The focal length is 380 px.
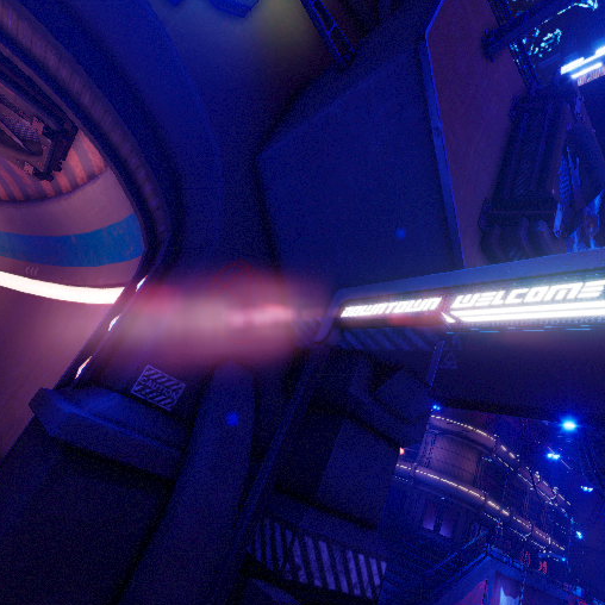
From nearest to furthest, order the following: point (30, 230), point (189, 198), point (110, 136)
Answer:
point (189, 198)
point (110, 136)
point (30, 230)

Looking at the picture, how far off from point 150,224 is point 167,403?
273 inches

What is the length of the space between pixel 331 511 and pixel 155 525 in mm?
3335

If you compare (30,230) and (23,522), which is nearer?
(23,522)

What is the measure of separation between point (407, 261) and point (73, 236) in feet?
58.9

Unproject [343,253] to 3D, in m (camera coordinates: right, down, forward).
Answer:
(0.89, -1.02, 7.92)

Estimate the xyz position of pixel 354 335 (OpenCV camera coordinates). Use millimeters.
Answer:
(1149, 714, 8139)

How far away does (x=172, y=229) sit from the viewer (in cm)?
1094

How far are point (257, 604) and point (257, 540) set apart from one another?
1476 mm

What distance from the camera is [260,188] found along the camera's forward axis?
9.72 m

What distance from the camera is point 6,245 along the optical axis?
24247 mm

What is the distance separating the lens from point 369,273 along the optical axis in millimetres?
7464

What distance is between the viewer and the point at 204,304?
8.58m

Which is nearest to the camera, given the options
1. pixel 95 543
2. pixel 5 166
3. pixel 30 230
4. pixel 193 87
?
pixel 95 543

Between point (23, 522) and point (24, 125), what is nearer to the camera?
point (23, 522)

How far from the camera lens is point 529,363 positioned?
10.7 ft

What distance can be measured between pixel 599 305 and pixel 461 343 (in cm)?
126

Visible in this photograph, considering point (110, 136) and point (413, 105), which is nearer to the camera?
point (413, 105)

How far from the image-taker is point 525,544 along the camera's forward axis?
115 ft

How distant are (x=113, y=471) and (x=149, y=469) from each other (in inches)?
22.9

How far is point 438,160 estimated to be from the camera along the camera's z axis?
19.2ft

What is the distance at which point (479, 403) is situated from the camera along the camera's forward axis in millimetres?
3451

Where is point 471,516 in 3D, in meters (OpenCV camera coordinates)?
(13.45, 16.97, 28.85)
